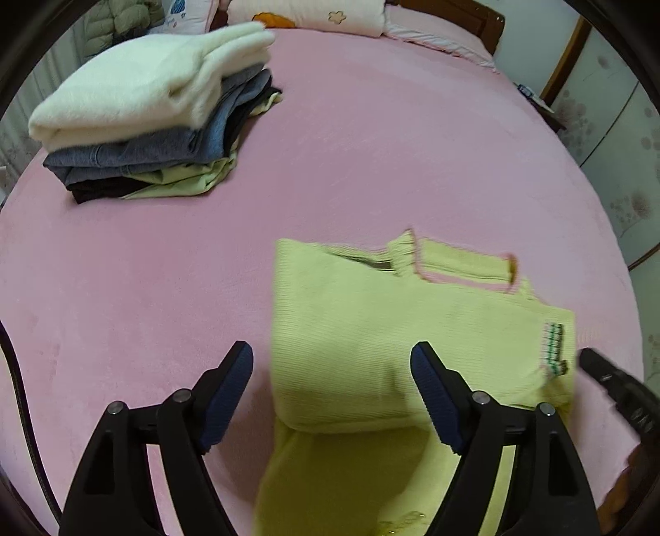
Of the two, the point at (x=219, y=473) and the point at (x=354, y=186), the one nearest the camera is the point at (x=219, y=473).
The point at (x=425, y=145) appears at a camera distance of 23.9 cm.
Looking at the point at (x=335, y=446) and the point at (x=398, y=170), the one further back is the point at (x=398, y=170).
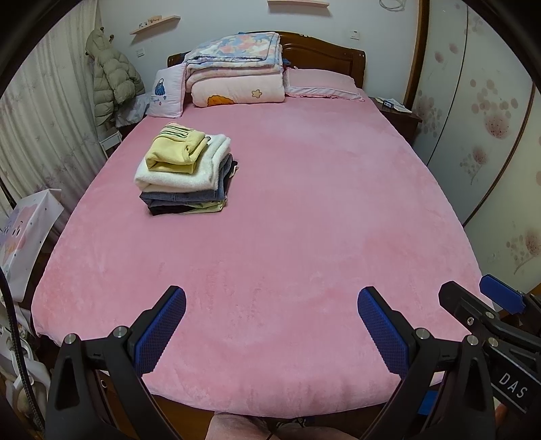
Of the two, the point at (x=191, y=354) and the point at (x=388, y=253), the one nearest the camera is the point at (x=191, y=354).
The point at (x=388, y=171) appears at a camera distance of 70.3 cm.
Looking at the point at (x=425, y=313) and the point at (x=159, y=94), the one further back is the point at (x=159, y=94).
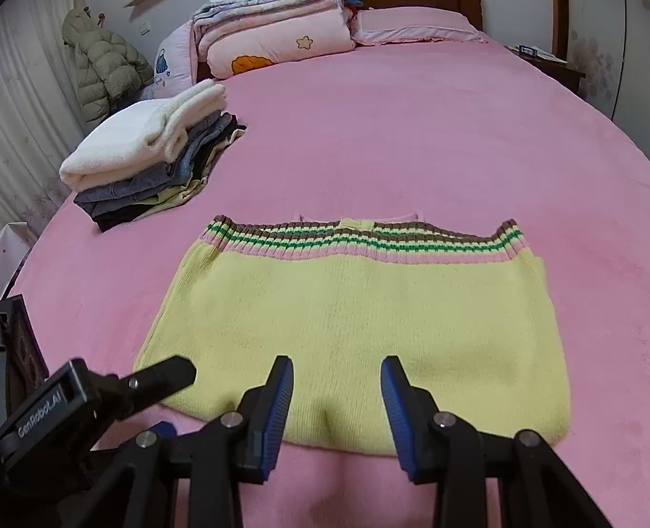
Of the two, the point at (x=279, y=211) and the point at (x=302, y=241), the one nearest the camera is the point at (x=302, y=241).
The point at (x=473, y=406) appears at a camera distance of 14.8 cm.
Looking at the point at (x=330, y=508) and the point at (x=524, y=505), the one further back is the point at (x=330, y=508).
